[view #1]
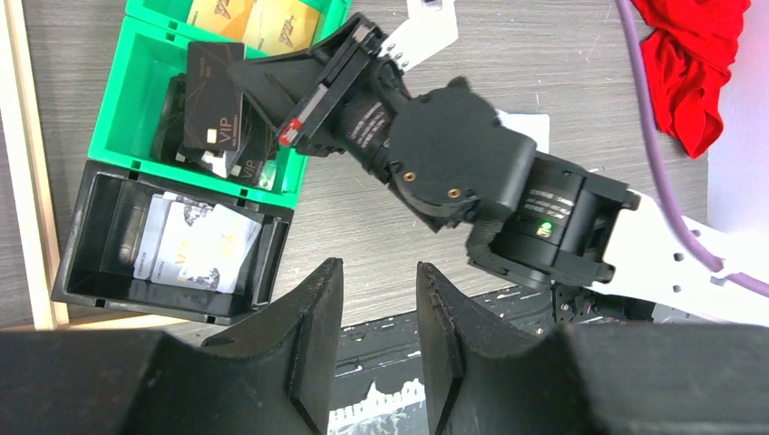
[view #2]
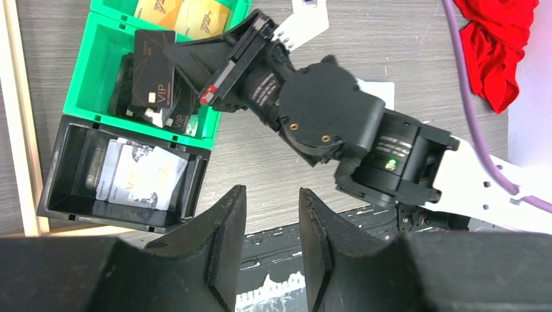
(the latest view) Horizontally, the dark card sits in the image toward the left.
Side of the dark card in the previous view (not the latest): left.
